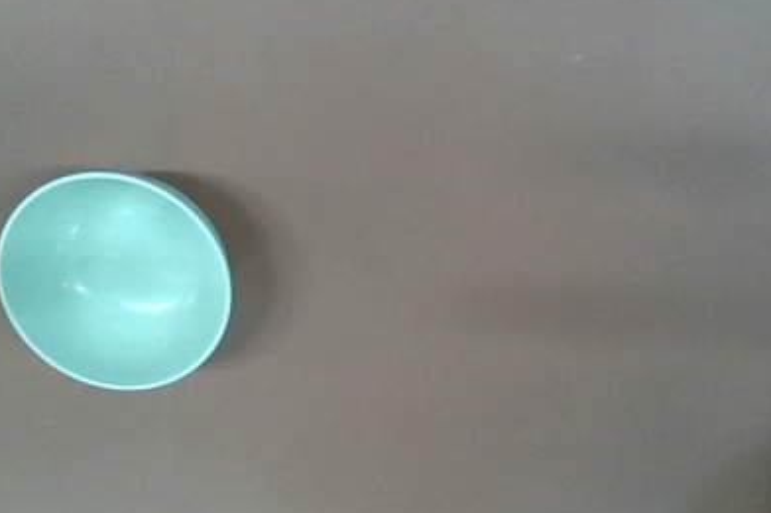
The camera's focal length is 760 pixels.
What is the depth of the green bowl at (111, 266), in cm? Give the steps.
Real size ≈ 13.3 cm
Edges: (114, 173), (114, 388)
Size in the image = 388 - 173 = 215 px
Distance = focal length * real size / size in the image = 760 * 13.3 / 215 = 47.0 cm
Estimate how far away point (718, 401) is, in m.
0.526
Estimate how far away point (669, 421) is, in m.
0.532
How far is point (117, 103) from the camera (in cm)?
45.3
